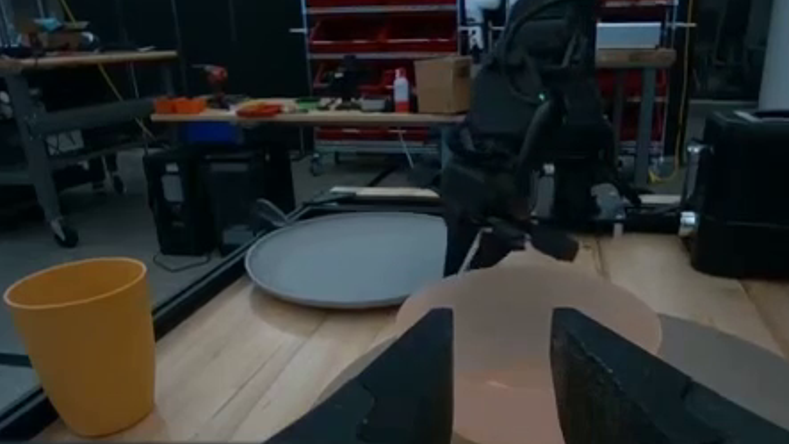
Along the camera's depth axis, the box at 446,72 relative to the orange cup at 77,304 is farther.
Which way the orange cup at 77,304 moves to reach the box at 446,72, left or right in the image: right.
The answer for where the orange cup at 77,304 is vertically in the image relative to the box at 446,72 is down.
